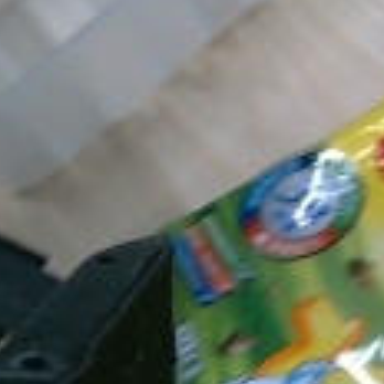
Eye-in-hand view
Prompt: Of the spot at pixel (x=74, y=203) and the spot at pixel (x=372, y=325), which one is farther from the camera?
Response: Looks like the spot at pixel (x=74, y=203).

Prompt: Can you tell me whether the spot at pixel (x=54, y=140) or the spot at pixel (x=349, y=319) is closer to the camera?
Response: Pretty sure it's the spot at pixel (x=349, y=319).

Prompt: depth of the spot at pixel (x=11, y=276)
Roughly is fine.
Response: Roughly 19 cm from the viewpoint.

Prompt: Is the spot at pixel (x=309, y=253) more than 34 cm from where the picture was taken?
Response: No.

